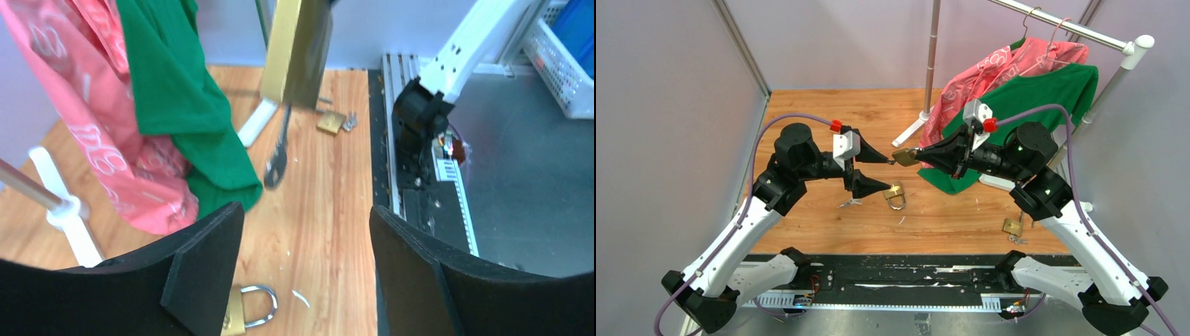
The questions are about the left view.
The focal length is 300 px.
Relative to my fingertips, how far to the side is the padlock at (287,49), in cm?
Left: 0.4 centimetres.

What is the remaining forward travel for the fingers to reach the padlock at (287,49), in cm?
1.1 centimetres.

